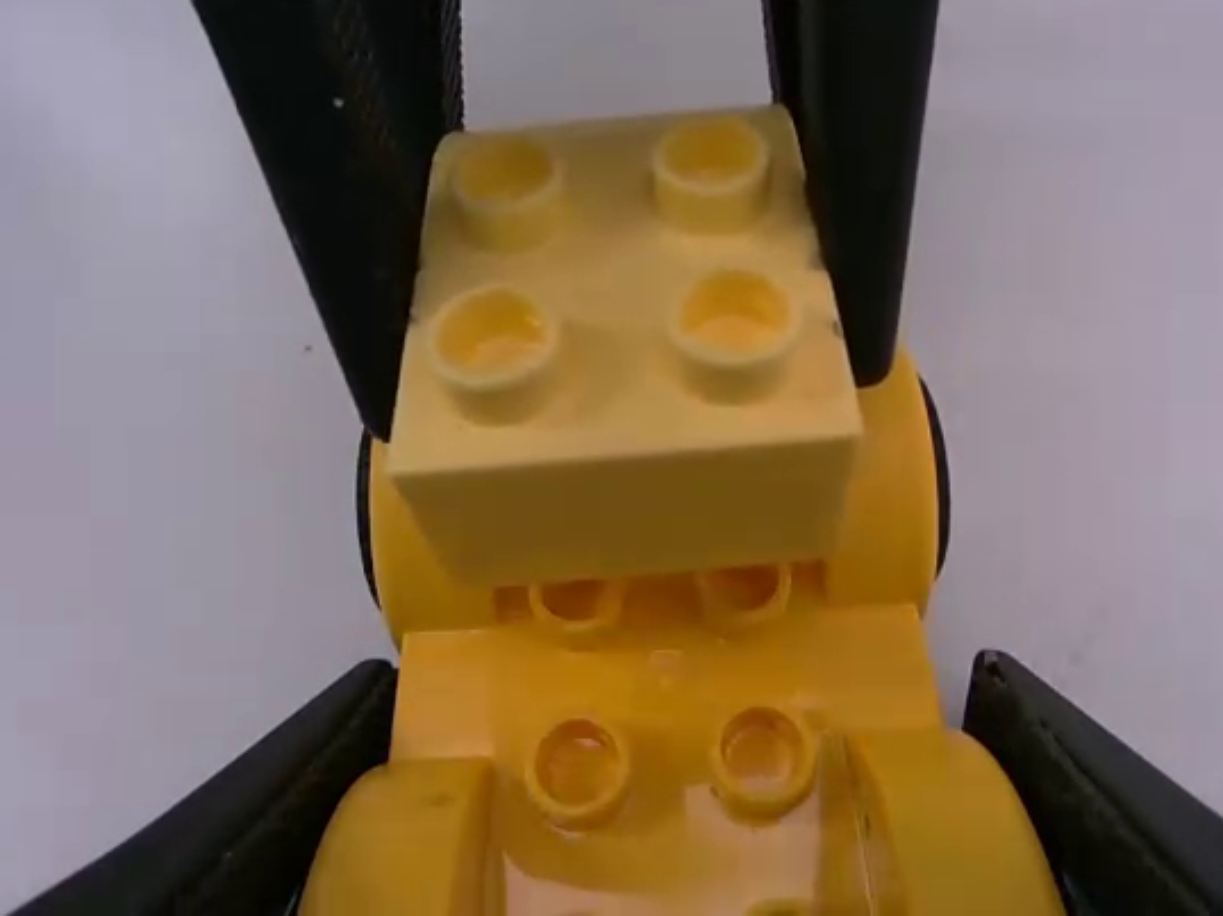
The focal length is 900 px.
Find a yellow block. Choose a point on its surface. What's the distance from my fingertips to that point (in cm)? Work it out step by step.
Where the fingertips would meet: pixel (682, 707), depth ≈ 9.5 cm
Yellow block: pixel (624, 403), depth ≈ 6.4 cm
Forward = object depth - fingertip depth = 6.4 - 9.5 = -3.1 cm
Right of the fingertips ≈ -0.4 cm
Down from the fingertips ≈ -3.3 cm
Total distance = sqrt(forward^2 + right^2 + down^2) = sqrt((-3.1)^2 + (-0.4)^2 + (-3.3)^2) = 4.5 cm
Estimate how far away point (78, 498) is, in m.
0.119
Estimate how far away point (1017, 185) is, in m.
0.153
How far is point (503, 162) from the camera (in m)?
0.077
